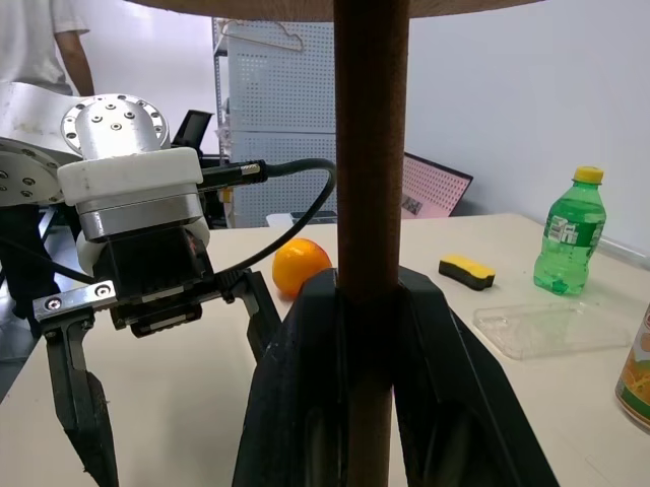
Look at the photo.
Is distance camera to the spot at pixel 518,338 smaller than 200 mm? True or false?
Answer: false
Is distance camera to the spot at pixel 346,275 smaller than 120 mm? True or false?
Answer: true
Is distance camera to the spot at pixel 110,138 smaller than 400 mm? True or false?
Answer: true
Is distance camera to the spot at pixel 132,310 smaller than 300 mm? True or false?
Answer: true
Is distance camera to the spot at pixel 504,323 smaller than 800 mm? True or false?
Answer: true
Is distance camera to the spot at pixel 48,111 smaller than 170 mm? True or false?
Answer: false
